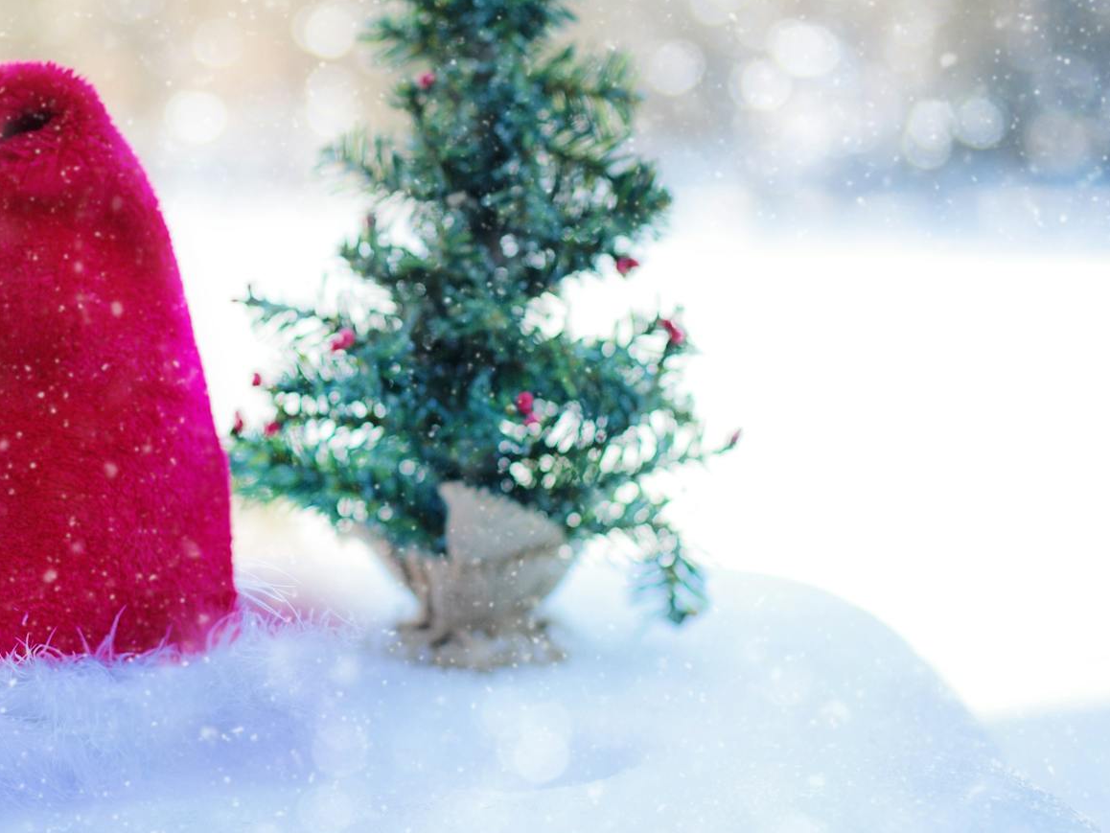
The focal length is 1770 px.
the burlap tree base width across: 81 mm.
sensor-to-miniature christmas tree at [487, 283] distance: 813 mm.
